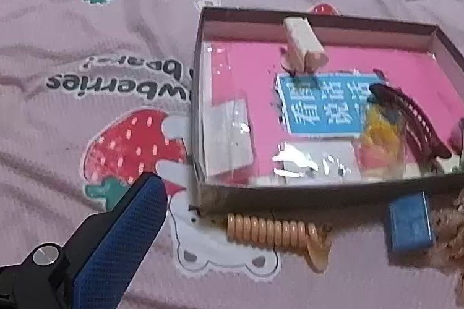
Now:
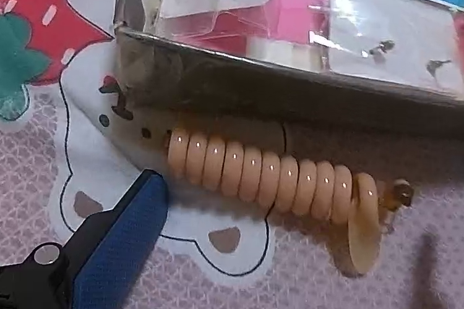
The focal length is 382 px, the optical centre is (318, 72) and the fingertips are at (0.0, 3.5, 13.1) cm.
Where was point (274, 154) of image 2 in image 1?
[270, 221]
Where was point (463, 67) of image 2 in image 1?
[360, 167]
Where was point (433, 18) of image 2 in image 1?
[341, 146]
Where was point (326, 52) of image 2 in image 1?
[284, 177]
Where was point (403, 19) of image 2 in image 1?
[322, 152]
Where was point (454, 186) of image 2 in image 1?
[364, 224]
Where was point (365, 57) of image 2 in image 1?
[303, 176]
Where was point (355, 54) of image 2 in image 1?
[298, 175]
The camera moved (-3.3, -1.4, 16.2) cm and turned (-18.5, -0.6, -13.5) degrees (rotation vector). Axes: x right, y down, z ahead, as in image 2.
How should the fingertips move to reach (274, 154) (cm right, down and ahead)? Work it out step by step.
Same point in image 1: (270, 221)
Lens distortion: too large to triangulate
Depth: about 10.8 cm
Right of the camera = (x - centre x) * depth / focal length = (274 - 318) * 10.8 / 382 = -1.2 cm
Down from the camera = (y - centre y) * depth / focal length = (154 - 72) * 10.8 / 382 = 2.3 cm
From the fingertips = (right, down, depth) - fingertips = (-1.2, 2.3, 10.8) - (0.0, 3.5, 13.1) = (-1.2, -1.2, -2.3) cm
If I closed now, would that point be between the fingertips? maybe
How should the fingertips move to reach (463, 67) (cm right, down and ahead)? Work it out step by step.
Same point in image 1: (360, 167)
Lens distortion: small
With the camera's turn undone = (360, 167) rotated by (18.5, 0.6, 13.5) degrees = (354, 50)
Disparity in x = 354 - 463 = -109 px
Pixels from centre = 354 - 318 = 36 px
Depth = (focal length * move right - pixels from centre * move ahead) / disparity = (382 * (-3.3) - 36 * 16.2) / (-109) = (-1260.6 - 583.2) / (-109) = -1843.8 / (-109) = 16.9 cm
Right of the camera: about 6.7 cm
Down from the camera: about -0.2 cm
From the fingertips = (right, down, depth) - fingertips = (6.7, -0.2, 16.9) - (0.0, 3.5, 13.1) = (6.7, -3.7, 3.8) cm
If I closed now, would that point be between the fingertips? no
